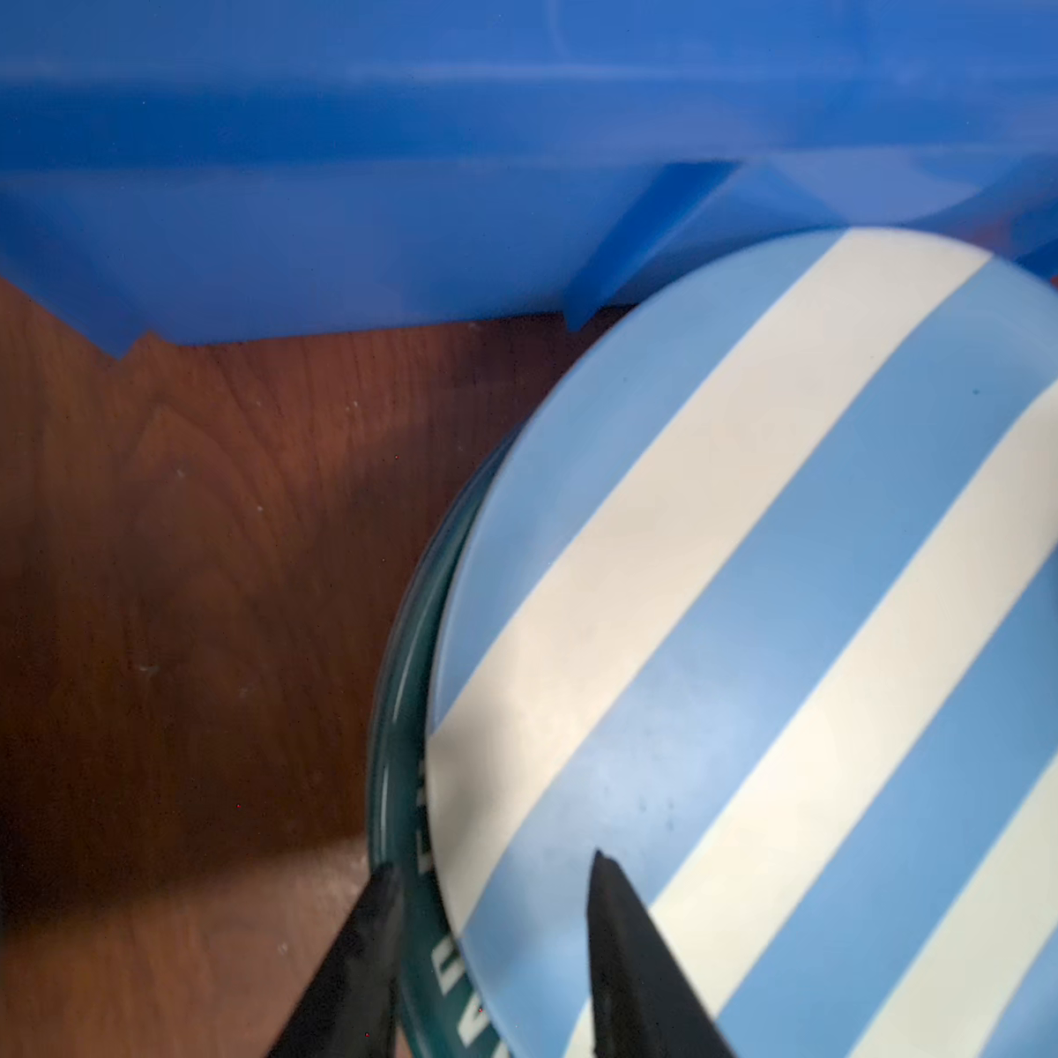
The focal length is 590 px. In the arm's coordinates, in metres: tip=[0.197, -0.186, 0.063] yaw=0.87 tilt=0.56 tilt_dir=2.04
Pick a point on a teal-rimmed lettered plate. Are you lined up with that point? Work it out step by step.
Teal-rimmed lettered plate: pixel (401, 733)
Going straight down, the gripper lands at: (466, 834)
Gap right in the image ~ -0.012 m
Gap up in the image ~ 0.017 m
Image right, in the arm's axes = (cos(yaw), sin(yaw)) = (cos(0.87), sin(0.87)) = (0.645, 0.764)
Image up, in the arm's axes = (-sin(yaw), cos(yaw)) = (-0.764, 0.645)
Move = gap right * image right + gap up * image up = -0.012 * (0.645, 0.764) + 0.017 * (-0.764, 0.645) = (-0.021, 0.002) m
Goal = tip + move = (0.197, -0.186) + (-0.021, 0.002) = (0.176, -0.184) m
Length of the move = sqrt((-0.021)**2 + 0.002**2) = 0.021 m
Lined up (within 0.02 m)? 0.021 >= 0.02, so no
